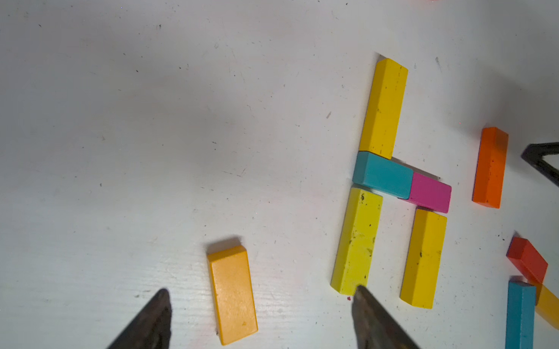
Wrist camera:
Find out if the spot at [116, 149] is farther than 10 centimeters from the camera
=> Yes
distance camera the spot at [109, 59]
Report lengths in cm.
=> 16.2 centimeters from the camera.
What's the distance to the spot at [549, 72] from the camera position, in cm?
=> Somewhere near 39.8 centimeters.
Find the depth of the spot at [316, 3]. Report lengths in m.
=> Depth: 0.229 meters.
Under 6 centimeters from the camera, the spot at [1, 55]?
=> No
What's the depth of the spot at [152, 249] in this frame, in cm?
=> It's roughly 18.0 centimeters from the lens.
